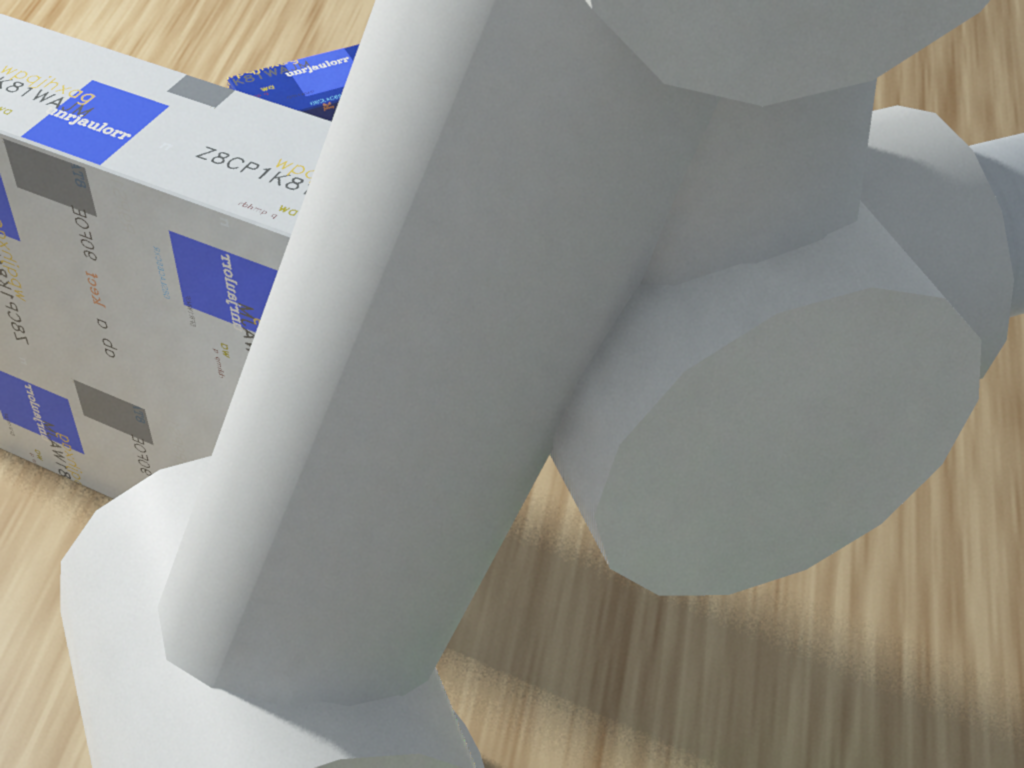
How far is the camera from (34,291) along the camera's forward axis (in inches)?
21.31

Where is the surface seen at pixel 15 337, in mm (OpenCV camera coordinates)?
(-192, -18, 570)

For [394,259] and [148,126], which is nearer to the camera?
[394,259]

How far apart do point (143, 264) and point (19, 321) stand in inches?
3.57

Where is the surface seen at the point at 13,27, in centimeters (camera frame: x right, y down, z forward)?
(-17.9, -12.8, 53.0)

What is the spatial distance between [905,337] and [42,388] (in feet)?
1.225

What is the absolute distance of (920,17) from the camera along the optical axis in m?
0.267

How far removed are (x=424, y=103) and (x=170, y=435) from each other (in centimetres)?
30.6

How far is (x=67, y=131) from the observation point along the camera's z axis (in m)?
0.487

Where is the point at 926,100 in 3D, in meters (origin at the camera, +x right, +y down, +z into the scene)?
(0.232, -0.158, 0.826)

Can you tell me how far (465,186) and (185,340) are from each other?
0.249 m

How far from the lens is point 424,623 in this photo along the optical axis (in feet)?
1.222

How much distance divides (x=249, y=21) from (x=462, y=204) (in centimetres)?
62.9

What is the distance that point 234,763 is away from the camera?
1.207 ft

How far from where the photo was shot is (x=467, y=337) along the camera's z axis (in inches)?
12.19

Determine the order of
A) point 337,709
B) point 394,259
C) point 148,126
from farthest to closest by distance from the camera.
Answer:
point 148,126 → point 337,709 → point 394,259

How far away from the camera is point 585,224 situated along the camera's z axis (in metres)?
0.295

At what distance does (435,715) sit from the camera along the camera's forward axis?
40.1 cm

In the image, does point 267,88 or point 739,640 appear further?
point 267,88

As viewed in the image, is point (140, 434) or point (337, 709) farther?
point (140, 434)

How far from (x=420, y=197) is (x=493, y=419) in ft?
0.184

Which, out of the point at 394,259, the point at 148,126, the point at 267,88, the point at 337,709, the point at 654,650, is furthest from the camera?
the point at 267,88

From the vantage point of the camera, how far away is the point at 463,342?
310mm
